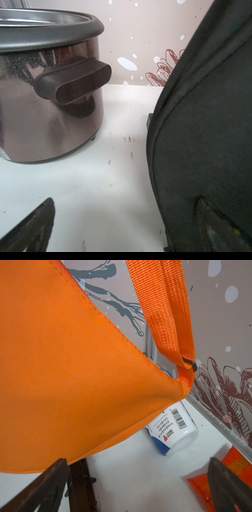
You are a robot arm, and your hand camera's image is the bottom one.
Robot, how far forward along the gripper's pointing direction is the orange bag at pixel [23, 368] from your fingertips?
I'd say 0.027 m.

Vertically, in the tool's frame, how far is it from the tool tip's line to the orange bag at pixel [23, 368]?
Should be 0.054 m up.

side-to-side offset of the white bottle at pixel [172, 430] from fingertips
Just about 0.047 m right.

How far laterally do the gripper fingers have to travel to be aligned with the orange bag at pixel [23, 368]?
That's 0.078 m left.

